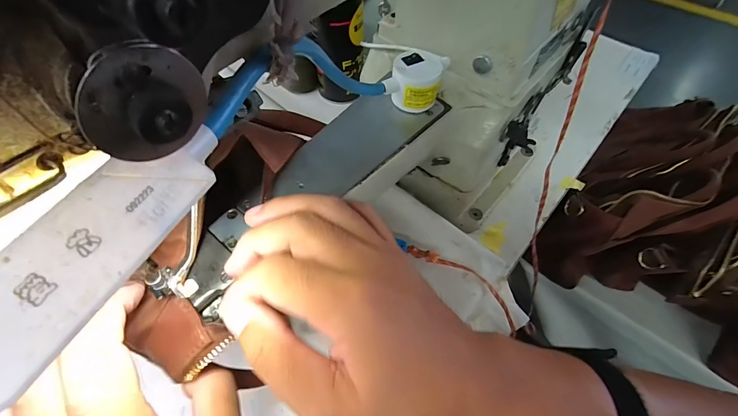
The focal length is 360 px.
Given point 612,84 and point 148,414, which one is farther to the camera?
point 612,84

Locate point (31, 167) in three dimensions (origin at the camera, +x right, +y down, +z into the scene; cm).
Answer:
(-8.3, -1.0, 8.7)

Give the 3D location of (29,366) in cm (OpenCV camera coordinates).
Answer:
(-7.2, 3.4, 7.6)

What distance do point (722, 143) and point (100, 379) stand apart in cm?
67.0

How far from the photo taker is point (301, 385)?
0.145m

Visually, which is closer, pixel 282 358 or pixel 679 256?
pixel 282 358

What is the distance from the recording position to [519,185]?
435 millimetres

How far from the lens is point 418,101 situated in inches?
10.51

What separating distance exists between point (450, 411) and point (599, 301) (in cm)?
52.9

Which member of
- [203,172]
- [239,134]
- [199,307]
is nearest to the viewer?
[203,172]

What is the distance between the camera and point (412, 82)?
0.843 feet

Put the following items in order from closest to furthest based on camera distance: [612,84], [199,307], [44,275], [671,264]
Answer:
[44,275] → [199,307] → [671,264] → [612,84]

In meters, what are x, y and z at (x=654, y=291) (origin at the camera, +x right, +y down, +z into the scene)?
(0.456, 0.133, 0.568)

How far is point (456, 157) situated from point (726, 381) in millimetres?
534

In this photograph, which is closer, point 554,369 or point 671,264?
point 554,369

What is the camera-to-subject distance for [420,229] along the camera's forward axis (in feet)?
1.215

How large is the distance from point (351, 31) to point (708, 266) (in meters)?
0.520

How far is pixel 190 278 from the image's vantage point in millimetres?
201

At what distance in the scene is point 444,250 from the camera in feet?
1.179

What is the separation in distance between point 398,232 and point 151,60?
311mm

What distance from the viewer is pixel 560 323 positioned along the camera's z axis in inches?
25.69

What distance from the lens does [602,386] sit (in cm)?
18.9

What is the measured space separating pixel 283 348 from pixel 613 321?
24.22 inches
